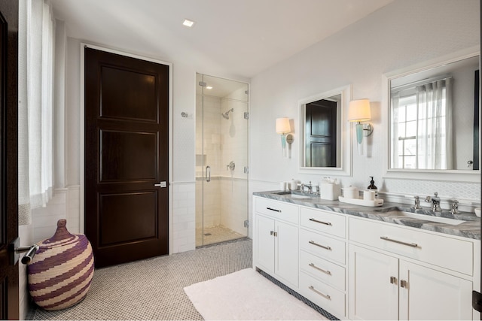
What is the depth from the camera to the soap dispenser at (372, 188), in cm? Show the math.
Opposite edges: (369, 176), (377, 197)
True size across the view ≈ 20.6 cm
Size in pixels = √((377 - 369)² + (197 - 176)²) = 22 px
Focal length ≈ 250 px
Distance = focal length · true size / size in pixels = 250 · 20.6 / 22 = 234.1 cm
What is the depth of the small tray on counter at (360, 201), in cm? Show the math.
Opposite edges: (338, 200), (383, 203)
True size across the view ≈ 37.0 cm
Size in pixels = √((383 - 338)² + (203 - 200)²) = 45 px
Distance = focal length · true size / size in pixels = 250 · 37.0 / 45 = 205.6 cm
